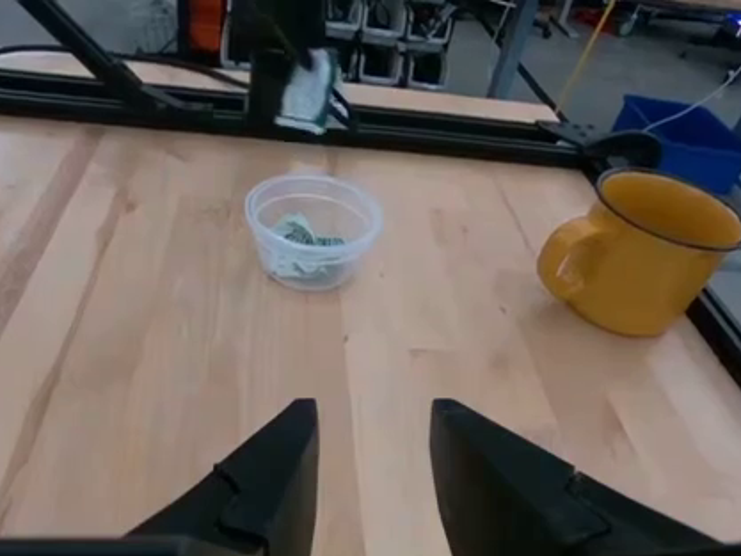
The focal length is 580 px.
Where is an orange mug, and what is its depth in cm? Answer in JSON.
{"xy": [629, 258], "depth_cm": 41.2}
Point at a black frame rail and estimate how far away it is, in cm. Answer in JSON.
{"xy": [109, 98], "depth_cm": 61.2}
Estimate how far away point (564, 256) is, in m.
0.43
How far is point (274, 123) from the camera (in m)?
0.62
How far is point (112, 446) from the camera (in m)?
0.33
